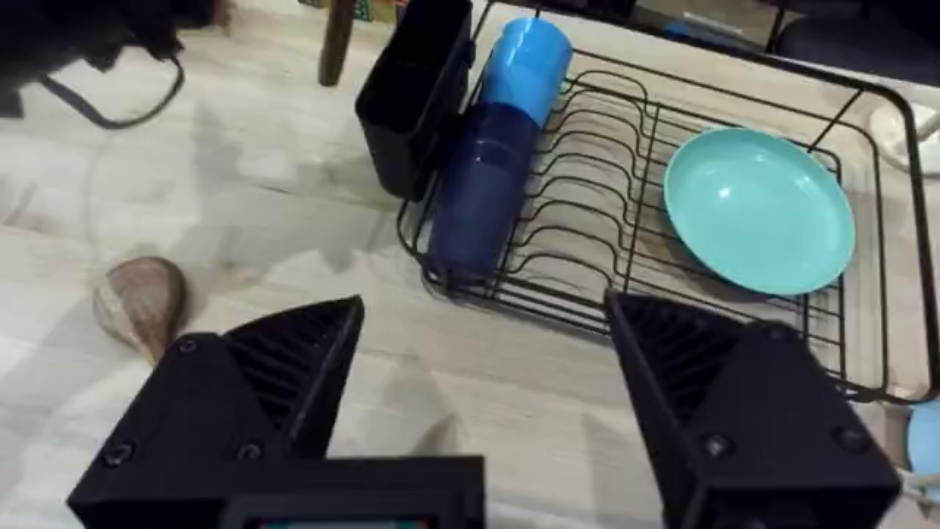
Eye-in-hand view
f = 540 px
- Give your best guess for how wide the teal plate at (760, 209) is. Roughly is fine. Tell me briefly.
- Something like 18 cm.
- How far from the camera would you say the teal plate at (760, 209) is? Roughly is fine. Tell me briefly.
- I'd estimate 51 cm.
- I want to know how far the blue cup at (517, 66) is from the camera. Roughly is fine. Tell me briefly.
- Looks like 48 cm.
